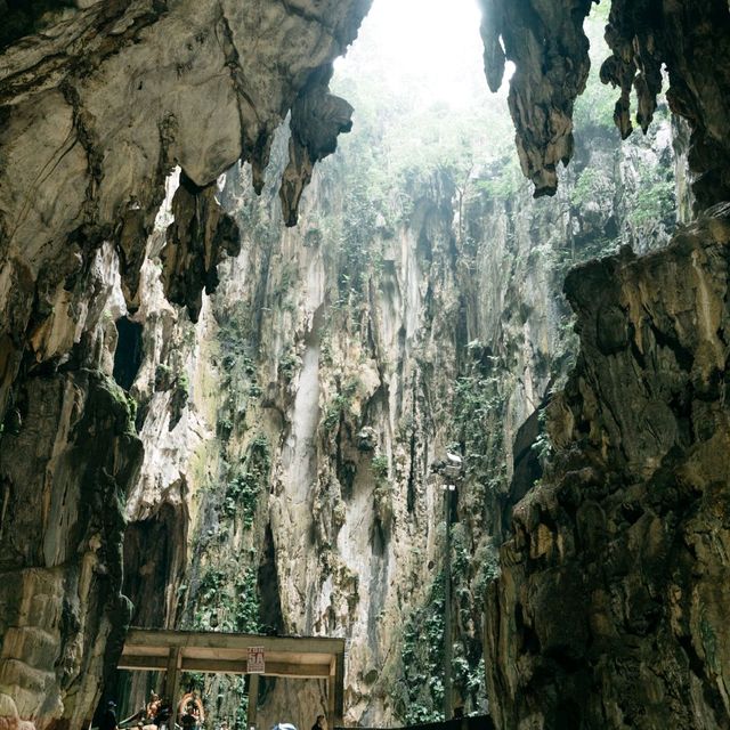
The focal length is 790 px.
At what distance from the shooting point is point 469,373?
79.0 ft

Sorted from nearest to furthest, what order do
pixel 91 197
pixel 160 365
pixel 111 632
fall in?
pixel 91 197
pixel 111 632
pixel 160 365

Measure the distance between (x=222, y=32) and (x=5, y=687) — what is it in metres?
9.90

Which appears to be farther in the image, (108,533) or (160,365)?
(160,365)

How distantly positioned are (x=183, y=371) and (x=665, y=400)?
13417 millimetres

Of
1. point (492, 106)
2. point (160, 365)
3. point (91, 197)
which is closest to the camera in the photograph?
point (91, 197)

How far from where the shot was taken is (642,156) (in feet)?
71.5

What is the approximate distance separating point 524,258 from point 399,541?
9.08 metres

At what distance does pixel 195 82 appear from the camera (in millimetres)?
11078

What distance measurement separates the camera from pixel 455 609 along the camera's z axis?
2062 cm

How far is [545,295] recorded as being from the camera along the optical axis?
22297mm

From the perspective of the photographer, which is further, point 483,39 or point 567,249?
point 567,249

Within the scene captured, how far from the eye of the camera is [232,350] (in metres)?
24.2

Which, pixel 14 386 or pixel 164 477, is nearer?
pixel 14 386

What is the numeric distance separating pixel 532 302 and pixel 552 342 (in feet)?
5.10

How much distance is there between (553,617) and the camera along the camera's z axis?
35.2 feet

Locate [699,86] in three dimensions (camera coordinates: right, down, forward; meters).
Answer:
(5.33, -4.44, 12.52)

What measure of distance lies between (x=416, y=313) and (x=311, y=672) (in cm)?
1330

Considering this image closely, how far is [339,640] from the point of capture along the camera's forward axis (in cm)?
1466

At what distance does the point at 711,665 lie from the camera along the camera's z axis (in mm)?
8703

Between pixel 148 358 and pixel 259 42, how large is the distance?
10.0m

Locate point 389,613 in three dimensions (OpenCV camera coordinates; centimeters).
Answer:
(68, 683, 2166)

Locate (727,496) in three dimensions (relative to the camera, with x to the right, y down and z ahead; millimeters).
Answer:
(4317, 1571, 9375)
